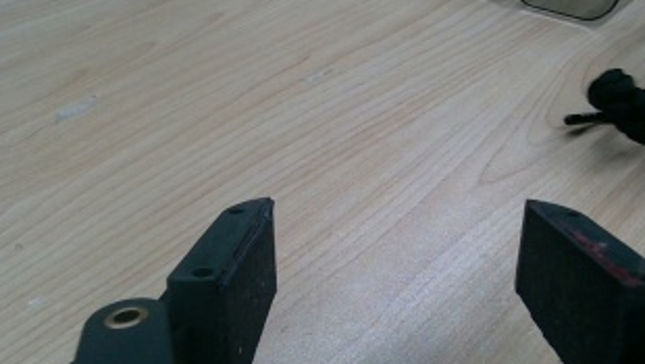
Looking at this photo, would you say the spot at pixel [346, 263] is nearer to the camera than the spot at pixel [38, 63]? Answer in JSON.
=> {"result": true}
Looking at this photo, would you say the spot at pixel [408, 194] is nearer to the camera than the spot at pixel [356, 346]? Answer in JSON.
=> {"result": false}
Looking at this photo, would you say the spot at pixel [13, 338] is nearer to the camera than the spot at pixel [111, 227]? Answer in JSON.
=> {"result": true}
Need depth of the spot at pixel [281, 254] from the camera. Answer in mm. Roughly is fine. Answer in JSON.
=> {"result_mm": 156}
how far away is the spot at pixel [356, 346] from the spot at pixel [281, 254]
Answer in mm. Roughly is fine. Answer in JSON.
=> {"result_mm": 43}
